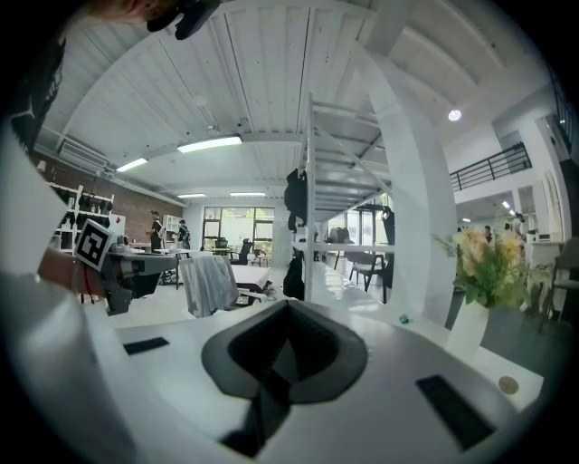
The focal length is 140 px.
Depth-wise, how much farther is the point at <248, 151> than the point at <311, 169>, in feet? Use a full sentence.
Answer:
From the viewpoint, the point at <248, 151> is farther than the point at <311, 169> by approximately 6.6 feet.
Find the depth of the point at <187, 167>. (Unit: feet) Use a full sentence.
Answer:
The camera sees the point at <187, 167> at a depth of 9.6 feet.
Can you tell if the point at <239, 145> is closer to the camera than the point at <302, 131>?
Answer:
no
Pick the nearer of the point at <361, 303> and the point at <321, 145>. Use a full sentence.
Answer:
Of the point at <361, 303> and the point at <321, 145>, nearest the camera position is the point at <361, 303>.
